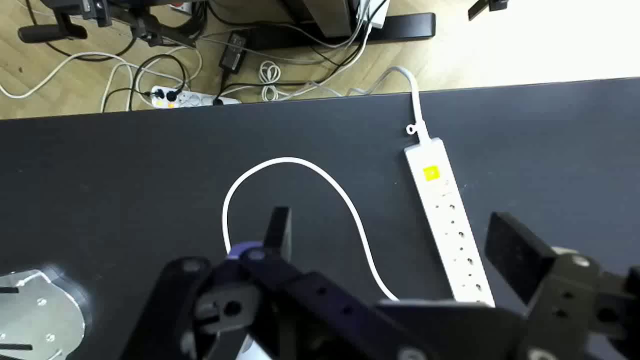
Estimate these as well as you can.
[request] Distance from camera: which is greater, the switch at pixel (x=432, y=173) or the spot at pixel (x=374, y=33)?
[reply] the spot at pixel (x=374, y=33)
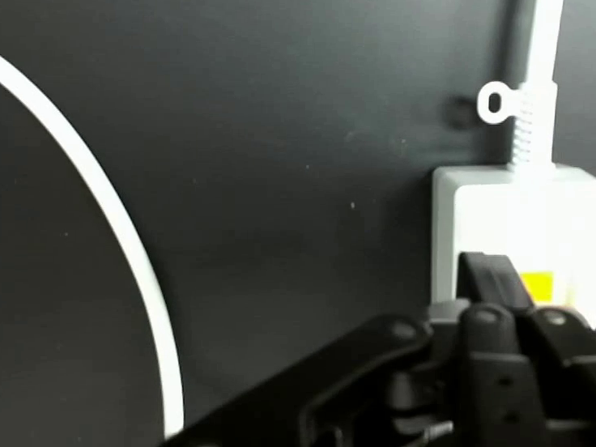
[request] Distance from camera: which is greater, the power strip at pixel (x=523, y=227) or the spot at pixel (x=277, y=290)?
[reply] the spot at pixel (x=277, y=290)
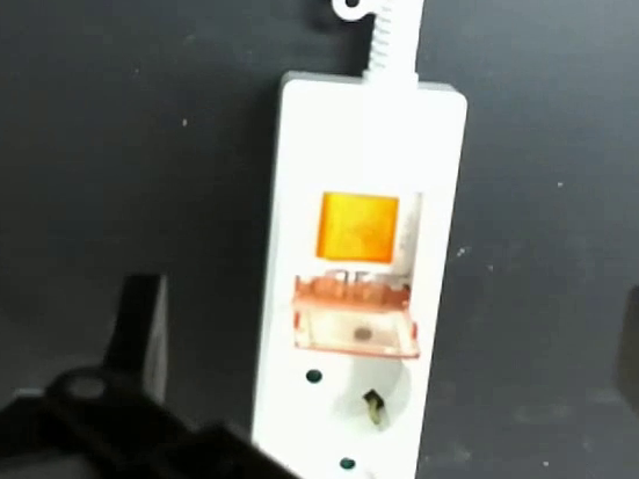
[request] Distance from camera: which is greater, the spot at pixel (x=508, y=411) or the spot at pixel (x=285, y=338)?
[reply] the spot at pixel (x=508, y=411)
